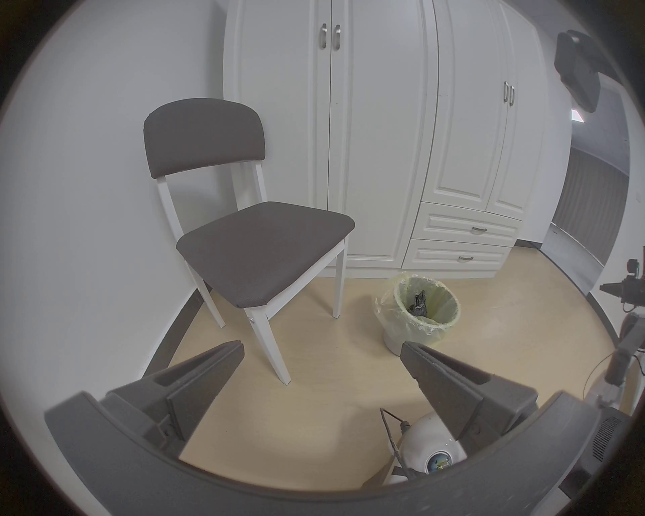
larger camera distance the point at (238, 257) or the point at (428, 162) = The point at (428, 162)
the point at (284, 342) observed depth = 62 centimeters
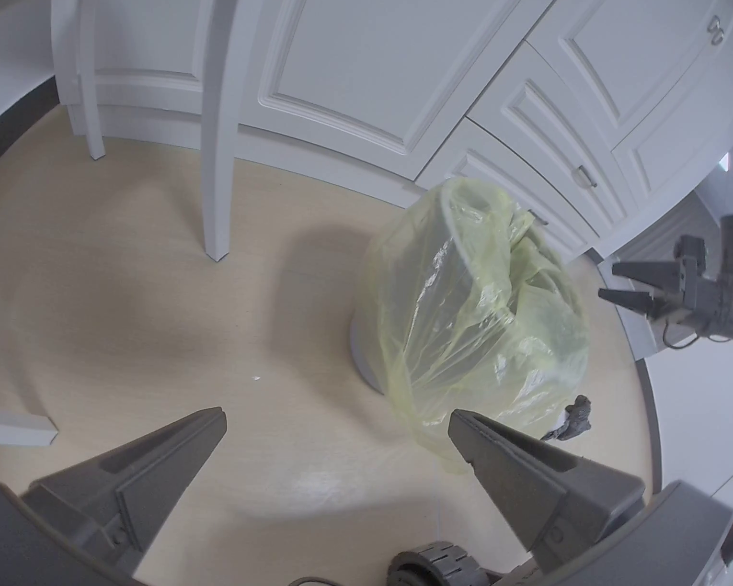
larger camera distance the point at (295, 511) or the point at (410, 76) = The point at (410, 76)
the point at (431, 506) observed depth = 29 centimeters
